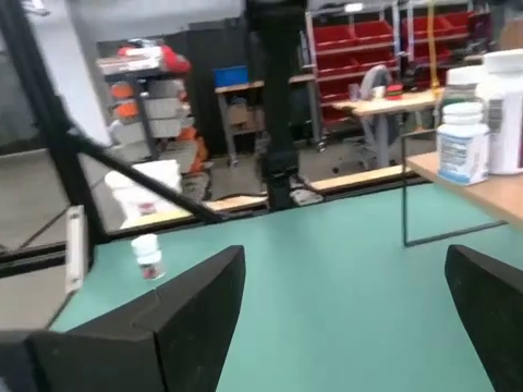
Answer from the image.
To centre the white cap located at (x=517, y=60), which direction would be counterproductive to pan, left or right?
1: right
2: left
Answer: 2
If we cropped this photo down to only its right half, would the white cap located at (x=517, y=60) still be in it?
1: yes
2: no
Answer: 1
